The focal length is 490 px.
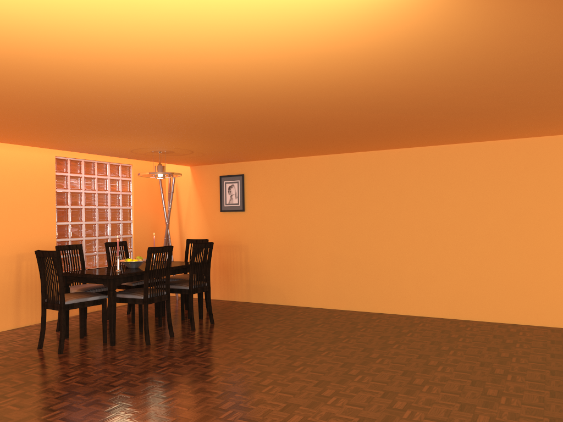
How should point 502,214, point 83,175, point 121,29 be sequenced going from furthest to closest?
point 83,175
point 502,214
point 121,29

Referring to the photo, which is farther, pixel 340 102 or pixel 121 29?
pixel 340 102

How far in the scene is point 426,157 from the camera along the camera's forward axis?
490 cm

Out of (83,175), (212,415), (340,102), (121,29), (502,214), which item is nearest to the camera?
(121,29)

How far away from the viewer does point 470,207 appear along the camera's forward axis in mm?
4702

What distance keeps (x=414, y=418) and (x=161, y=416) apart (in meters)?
1.30

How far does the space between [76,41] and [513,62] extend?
73.8 inches

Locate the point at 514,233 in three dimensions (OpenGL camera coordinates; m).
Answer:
(2.16, -0.21, -4.51)

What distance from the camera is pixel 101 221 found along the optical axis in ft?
18.5

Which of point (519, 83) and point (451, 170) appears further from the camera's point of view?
point (451, 170)

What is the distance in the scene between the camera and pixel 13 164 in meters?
4.73

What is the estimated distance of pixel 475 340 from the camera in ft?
13.0

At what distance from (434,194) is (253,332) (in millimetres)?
2237

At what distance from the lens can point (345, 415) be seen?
2.52 metres

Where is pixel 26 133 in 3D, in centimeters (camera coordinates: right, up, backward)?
(-197, 60, -377)

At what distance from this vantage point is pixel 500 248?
4572 mm

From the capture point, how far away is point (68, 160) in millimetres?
5277

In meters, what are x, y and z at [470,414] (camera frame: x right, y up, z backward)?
(0.97, -1.04, -2.50)

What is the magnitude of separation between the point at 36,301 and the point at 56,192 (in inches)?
44.9

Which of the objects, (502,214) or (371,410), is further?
(502,214)

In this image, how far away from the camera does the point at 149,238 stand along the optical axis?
6.29m

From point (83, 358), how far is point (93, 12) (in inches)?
111

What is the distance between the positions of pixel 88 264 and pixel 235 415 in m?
3.55
